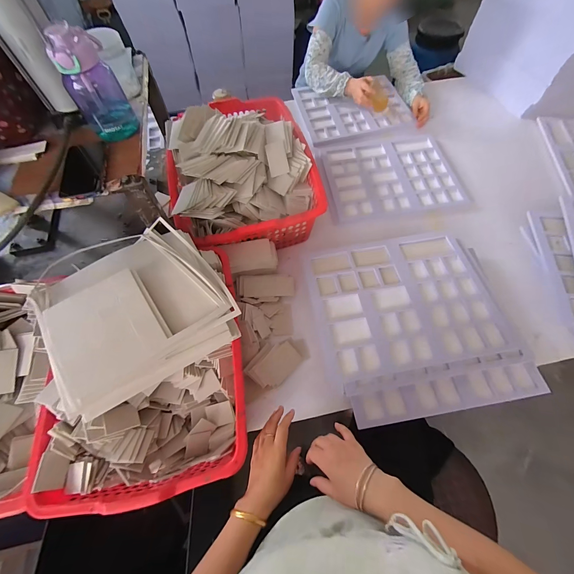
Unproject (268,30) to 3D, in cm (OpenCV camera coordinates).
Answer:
(-11.9, -160.9, 175.8)

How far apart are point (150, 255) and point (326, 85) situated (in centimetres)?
97.7

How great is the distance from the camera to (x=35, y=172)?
0.544 m

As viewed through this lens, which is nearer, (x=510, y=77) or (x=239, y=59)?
(x=510, y=77)

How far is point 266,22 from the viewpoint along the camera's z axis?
1725 millimetres

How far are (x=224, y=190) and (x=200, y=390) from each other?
47.3 centimetres

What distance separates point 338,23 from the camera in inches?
42.54

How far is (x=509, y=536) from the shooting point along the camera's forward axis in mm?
1081

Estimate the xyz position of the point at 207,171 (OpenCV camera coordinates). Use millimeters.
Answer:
(-207, -301, 727)

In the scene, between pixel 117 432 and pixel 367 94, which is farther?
pixel 367 94

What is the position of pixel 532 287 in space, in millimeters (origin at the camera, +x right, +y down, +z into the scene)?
(646, 0, 737)

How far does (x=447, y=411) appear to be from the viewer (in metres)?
0.604

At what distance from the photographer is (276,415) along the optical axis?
545 mm

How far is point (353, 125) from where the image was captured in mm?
1082

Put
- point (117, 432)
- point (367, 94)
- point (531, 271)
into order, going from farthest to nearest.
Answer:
point (367, 94) → point (531, 271) → point (117, 432)

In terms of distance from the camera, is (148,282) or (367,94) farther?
(367,94)

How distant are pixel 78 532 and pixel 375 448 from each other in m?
0.722

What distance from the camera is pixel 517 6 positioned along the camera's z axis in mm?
1005

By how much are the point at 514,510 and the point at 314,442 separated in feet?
4.078

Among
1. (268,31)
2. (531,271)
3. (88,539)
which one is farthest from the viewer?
(268,31)

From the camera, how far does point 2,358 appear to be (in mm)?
590

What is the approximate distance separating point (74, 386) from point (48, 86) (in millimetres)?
559

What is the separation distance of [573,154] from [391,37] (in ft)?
2.699
